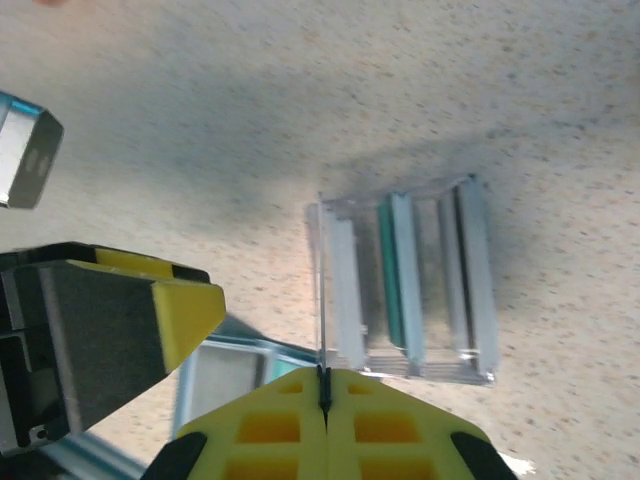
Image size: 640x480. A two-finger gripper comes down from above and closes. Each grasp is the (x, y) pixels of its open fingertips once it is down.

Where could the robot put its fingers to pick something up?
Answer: [[369, 272], [508, 264]]

